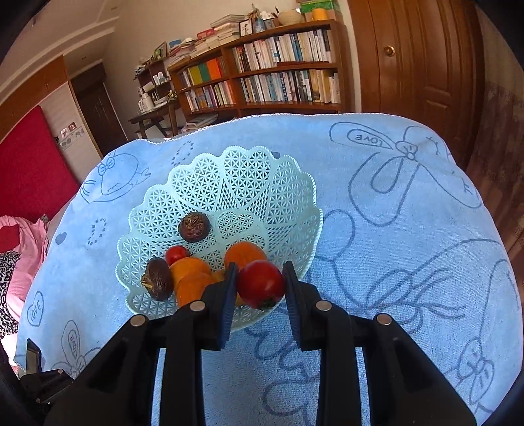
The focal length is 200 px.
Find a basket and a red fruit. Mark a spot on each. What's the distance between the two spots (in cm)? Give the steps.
Basket: pixel (255, 197), depth ~ 24.4 cm
Red fruit: pixel (261, 281), depth ~ 10.6 cm
Gap in the image plane ~ 5.9 cm
Depth gap = 24.4 - 10.6 = 13.8 cm
Distance = sqrt(gap in the image plane**2 + depth gap**2) = sqrt(5.9**2 + 13.8**2) = 15.0 cm
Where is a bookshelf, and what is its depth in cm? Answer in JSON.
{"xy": [230, 93], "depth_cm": 141.2}
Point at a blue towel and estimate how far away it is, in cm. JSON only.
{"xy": [410, 244], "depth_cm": 16.7}
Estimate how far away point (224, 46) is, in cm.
101.4
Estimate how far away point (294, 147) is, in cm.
33.2
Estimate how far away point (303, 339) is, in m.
0.065
